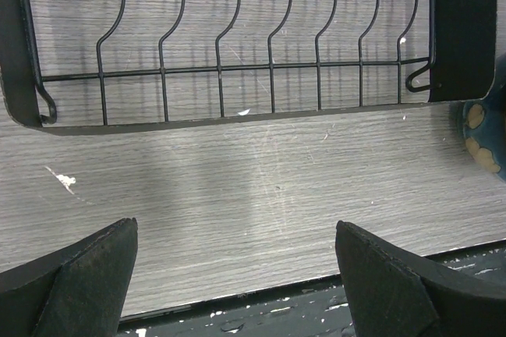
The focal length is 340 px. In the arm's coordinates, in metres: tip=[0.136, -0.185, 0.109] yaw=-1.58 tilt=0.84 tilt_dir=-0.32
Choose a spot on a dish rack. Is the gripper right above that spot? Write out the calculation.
Dish rack: at (458, 62)
Spot straight below the gripper: (191, 203)
Error right in the image ≈ 0.186 m
Error up in the image ≈ 0.103 m
Image right, in the arm's axes = (cos(yaw), sin(yaw)) = (cos(-1.58), sin(-1.58)) = (-0.009, -1.000)
Image up, in the arm's axes = (-sin(yaw), cos(yaw)) = (1.000, -0.009)
Move = error right × image right + error up × image up = 0.186 × (-0.009, -1.000) + 0.103 × (1.000, -0.009) = (0.101, -0.187) m
Goal = tip + move = (0.136, -0.185) + (0.101, -0.187) = (0.237, -0.372) m
Distance to move = √(0.101² + (-0.187)²) = 0.213 m
Lined up (within 0.02 m)? 0.213 ≥ 0.02, so no
